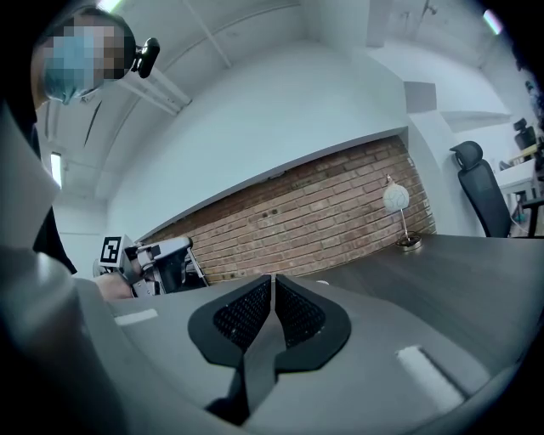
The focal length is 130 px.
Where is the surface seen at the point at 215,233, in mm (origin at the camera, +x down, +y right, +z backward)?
(152, -456, -961)

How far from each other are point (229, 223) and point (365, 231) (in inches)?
36.19

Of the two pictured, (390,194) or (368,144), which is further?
(368,144)

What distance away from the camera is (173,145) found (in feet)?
3.418

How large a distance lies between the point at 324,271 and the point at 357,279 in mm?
247

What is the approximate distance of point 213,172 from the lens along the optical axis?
2.776ft

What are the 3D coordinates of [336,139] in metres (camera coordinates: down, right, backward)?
(-0.426, 0.362, -0.631)

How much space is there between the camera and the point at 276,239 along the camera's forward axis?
0.824m

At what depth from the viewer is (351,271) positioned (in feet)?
1.837

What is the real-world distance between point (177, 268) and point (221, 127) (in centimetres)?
105.5

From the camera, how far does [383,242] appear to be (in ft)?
2.064

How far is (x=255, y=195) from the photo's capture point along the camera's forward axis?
88.9 centimetres

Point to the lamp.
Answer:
(394,200)

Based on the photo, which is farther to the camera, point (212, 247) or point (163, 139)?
point (163, 139)

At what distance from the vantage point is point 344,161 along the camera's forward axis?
0.734 m

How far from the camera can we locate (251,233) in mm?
877

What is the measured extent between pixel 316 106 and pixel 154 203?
1692mm

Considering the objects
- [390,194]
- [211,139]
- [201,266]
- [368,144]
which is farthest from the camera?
[201,266]
